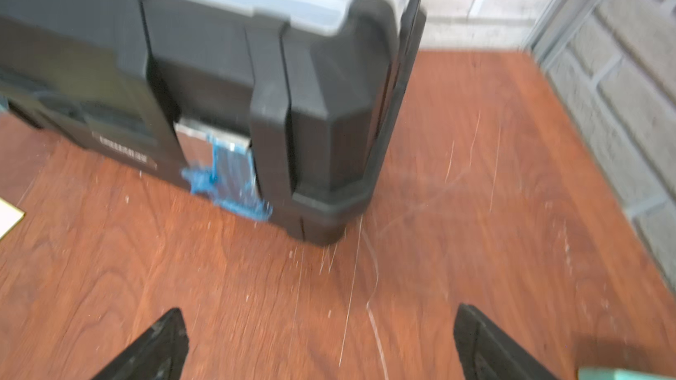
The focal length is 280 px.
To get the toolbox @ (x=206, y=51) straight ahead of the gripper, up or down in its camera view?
up
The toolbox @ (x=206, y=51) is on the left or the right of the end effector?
left
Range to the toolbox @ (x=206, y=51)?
130 mm
